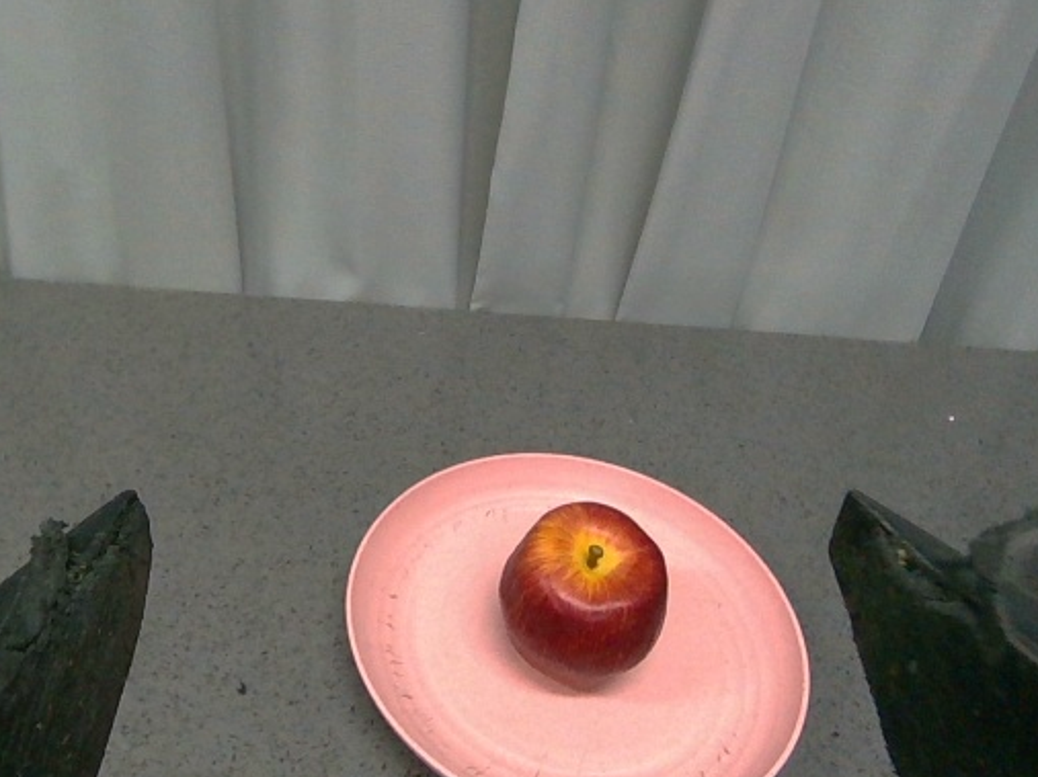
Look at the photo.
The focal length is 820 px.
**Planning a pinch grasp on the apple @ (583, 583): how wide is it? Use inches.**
2.9 in.

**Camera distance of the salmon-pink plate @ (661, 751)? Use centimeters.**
37.3 cm.

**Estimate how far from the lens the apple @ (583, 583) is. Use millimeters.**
370 mm.

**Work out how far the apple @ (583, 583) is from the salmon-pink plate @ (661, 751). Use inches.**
3.4 in.

